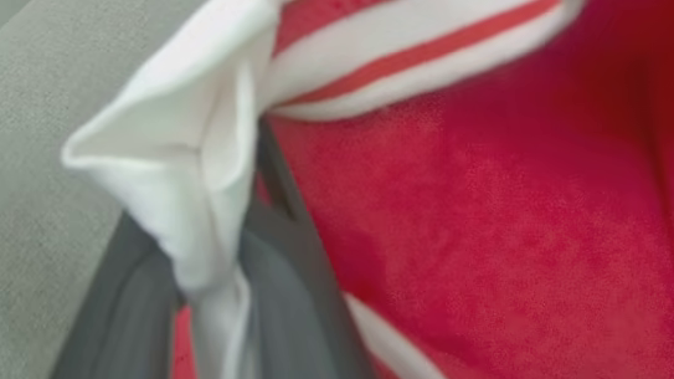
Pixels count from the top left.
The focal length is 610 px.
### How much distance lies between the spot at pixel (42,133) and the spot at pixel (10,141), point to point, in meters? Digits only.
0.024

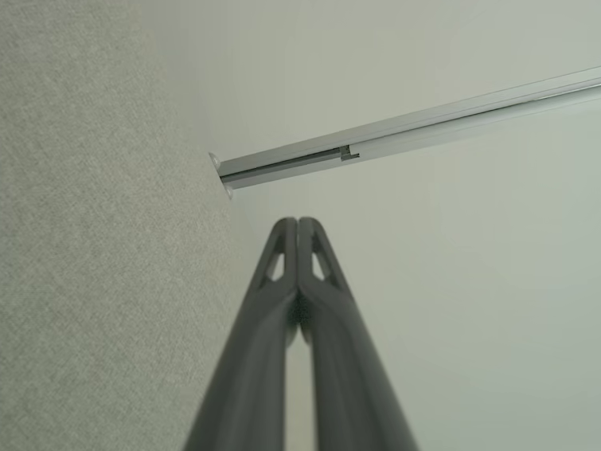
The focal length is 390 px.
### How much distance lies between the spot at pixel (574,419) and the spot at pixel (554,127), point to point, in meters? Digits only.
0.790

